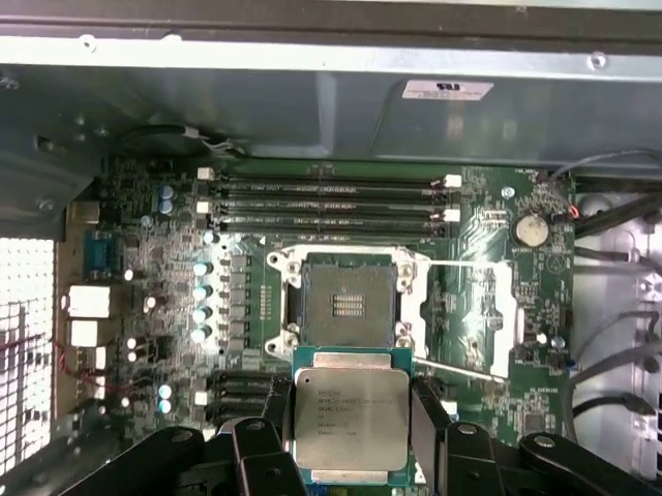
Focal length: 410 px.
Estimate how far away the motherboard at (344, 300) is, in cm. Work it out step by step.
Real size ~ 28.5 cm
Endpoints: (126, 299), (570, 302)
Apparent size = sqrt((570 - 126)**2 + (302 - 299)**2) = 444 px
Distance = focal length * real size / apparent size = 410 * 28.5 / 444 = 26.3 cm
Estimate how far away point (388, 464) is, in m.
0.150
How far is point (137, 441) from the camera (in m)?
0.263
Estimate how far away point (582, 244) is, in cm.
27.6
